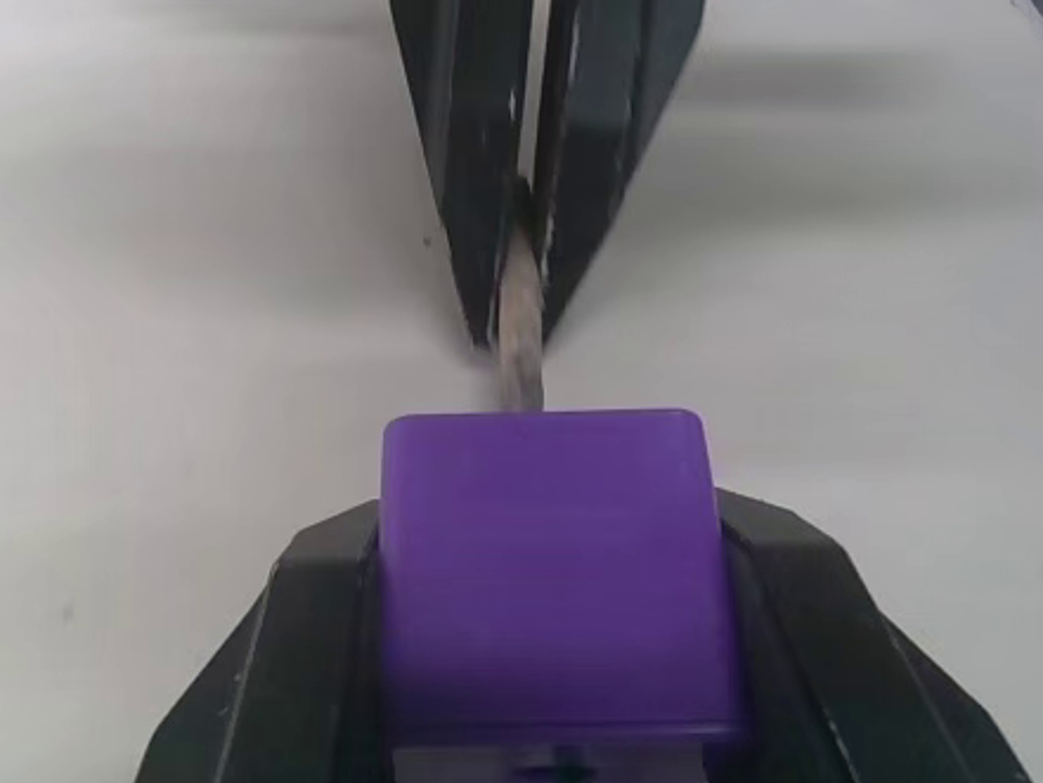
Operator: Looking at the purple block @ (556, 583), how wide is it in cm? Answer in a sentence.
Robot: The real-world width of the purple block @ (556, 583) is close to 2.8 centimetres.
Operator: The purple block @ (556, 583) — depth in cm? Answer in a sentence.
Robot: The image puts the purple block @ (556, 583) at a depth of 7.5 centimetres.
